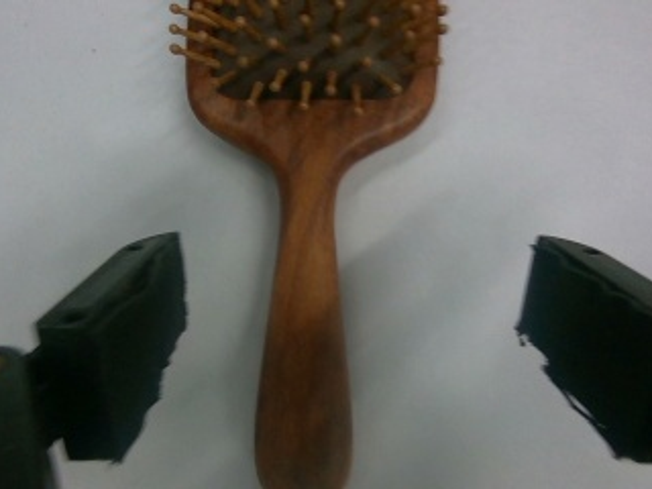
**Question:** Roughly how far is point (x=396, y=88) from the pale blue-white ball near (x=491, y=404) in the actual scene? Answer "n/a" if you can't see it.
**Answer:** n/a

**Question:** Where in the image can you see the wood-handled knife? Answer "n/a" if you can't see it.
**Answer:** n/a

